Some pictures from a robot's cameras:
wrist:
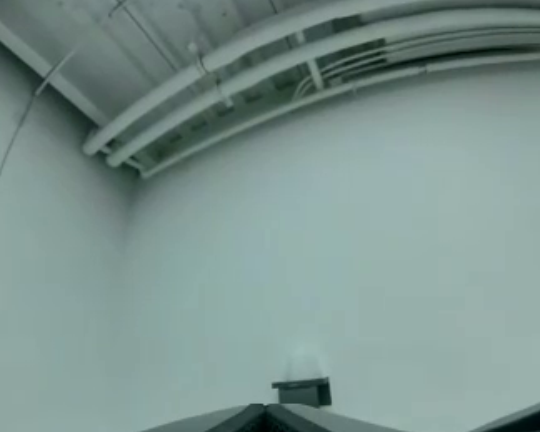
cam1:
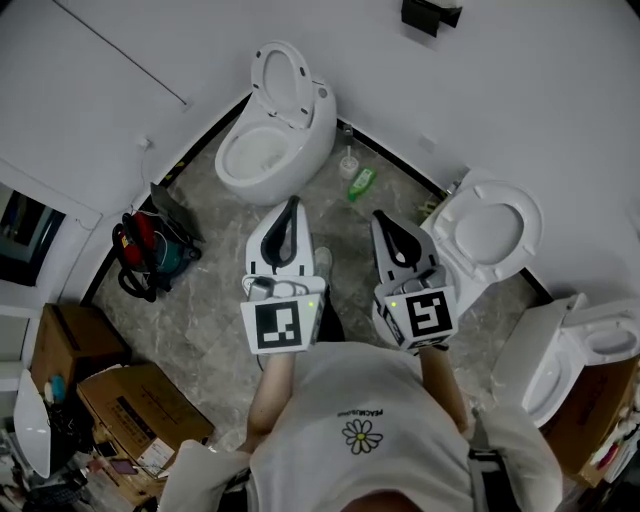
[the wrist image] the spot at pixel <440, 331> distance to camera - 68 cm
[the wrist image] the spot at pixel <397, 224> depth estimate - 95 cm
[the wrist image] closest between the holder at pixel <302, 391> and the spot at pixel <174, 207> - the holder at pixel <302, 391>
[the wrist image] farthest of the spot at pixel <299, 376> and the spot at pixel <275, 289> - the spot at pixel <275, 289>
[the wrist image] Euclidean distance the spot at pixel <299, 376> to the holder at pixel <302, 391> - 12 cm
